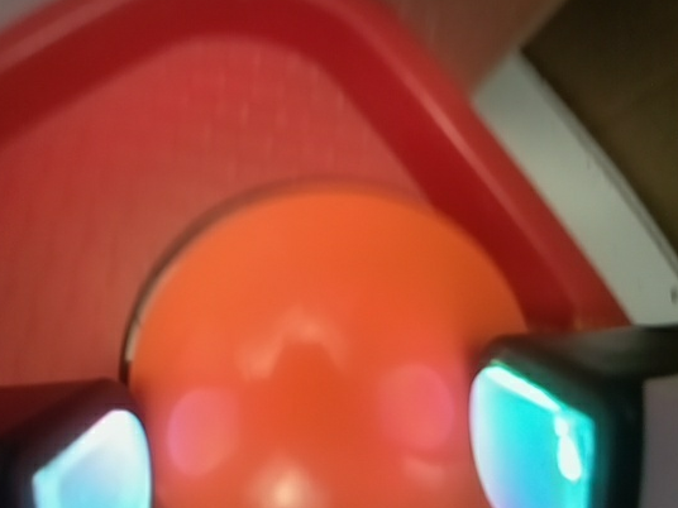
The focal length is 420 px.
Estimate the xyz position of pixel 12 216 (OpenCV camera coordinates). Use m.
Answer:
(-0.084, -0.010, 0.098)

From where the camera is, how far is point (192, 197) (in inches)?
4.17

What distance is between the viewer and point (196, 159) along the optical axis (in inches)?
4.23

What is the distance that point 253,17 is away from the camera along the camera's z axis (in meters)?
0.112

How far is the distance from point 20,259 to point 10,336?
0.020 meters

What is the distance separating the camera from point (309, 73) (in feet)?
0.379

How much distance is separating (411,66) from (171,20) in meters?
0.066

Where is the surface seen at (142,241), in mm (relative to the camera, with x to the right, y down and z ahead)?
(-50, -3, 102)

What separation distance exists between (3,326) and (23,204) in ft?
0.104

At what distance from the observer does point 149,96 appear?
0.108 m

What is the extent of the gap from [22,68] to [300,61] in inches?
2.87

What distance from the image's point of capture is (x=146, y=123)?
0.351 ft

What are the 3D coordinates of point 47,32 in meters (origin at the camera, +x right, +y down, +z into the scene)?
(-0.073, -0.056, 0.095)

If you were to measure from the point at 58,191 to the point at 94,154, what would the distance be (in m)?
0.013

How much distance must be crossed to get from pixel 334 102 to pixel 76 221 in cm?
7.5

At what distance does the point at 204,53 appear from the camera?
11.2 cm

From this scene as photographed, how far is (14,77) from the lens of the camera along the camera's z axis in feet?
0.312

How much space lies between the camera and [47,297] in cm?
9.7
